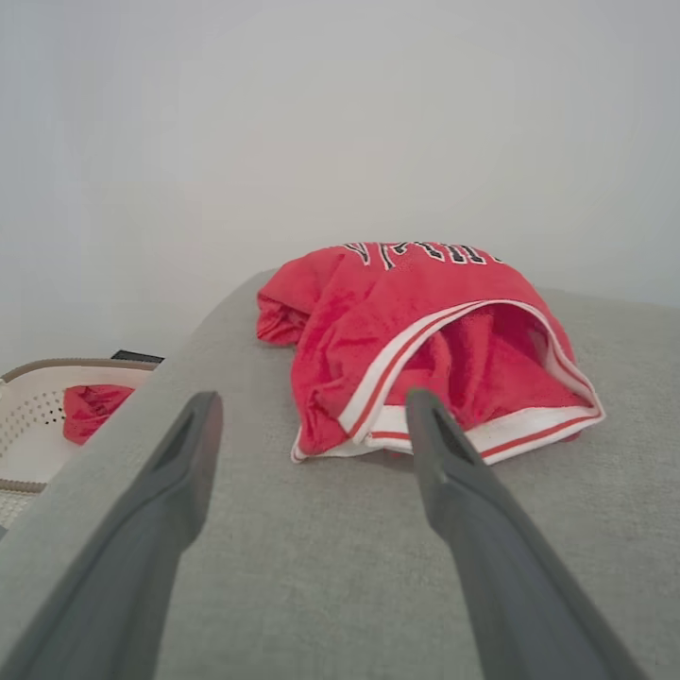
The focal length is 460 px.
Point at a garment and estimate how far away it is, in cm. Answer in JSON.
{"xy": [427, 349], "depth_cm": 27.4}
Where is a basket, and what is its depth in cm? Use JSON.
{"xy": [11, 424], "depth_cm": 71.6}
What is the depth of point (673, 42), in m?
0.474
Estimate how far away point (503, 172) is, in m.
0.587
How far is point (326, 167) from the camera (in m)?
0.644
